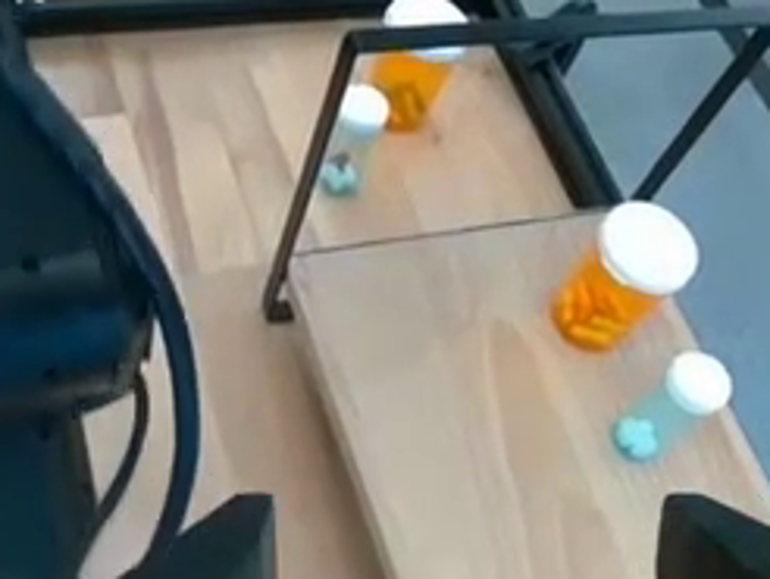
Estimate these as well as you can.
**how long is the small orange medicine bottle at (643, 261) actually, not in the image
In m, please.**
0.07 m

